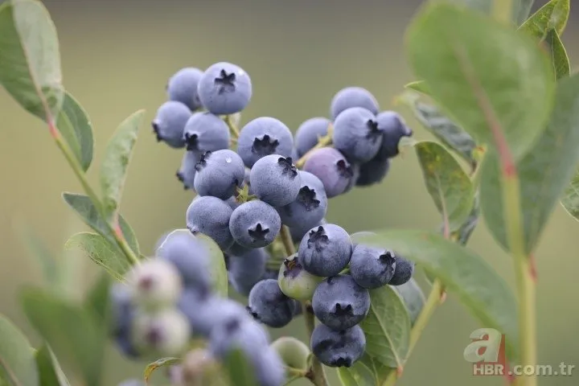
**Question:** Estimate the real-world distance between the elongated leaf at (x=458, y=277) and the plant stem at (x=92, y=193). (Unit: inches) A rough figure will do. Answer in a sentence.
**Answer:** A string stretched from the elongated leaf at (x=458, y=277) to the plant stem at (x=92, y=193) would measure 4 inches.

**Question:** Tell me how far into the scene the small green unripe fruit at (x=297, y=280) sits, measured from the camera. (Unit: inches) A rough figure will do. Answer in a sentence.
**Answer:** The distance from the camera to the small green unripe fruit at (x=297, y=280) is 14 inches.

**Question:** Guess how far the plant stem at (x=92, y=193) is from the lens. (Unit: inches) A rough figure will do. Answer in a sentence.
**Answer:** The range from the camera to the plant stem at (x=92, y=193) is 12 inches.

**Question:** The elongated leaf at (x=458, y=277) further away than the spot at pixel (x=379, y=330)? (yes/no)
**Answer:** No

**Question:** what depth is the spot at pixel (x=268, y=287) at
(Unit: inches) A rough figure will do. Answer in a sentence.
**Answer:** Seen from the camera, the spot at pixel (x=268, y=287) lies at a depth of 15 inches.

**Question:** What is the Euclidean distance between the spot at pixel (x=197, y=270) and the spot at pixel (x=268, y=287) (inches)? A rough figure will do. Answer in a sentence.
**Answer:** The spot at pixel (x=197, y=270) and the spot at pixel (x=268, y=287) are 4 inches apart.

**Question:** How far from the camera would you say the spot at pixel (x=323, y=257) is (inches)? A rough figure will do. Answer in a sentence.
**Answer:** As far as I can tell, the spot at pixel (x=323, y=257) is 13 inches from the camera.

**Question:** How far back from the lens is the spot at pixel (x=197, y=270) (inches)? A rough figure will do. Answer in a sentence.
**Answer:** In camera coordinates, the spot at pixel (x=197, y=270) has a depth of 10 inches.

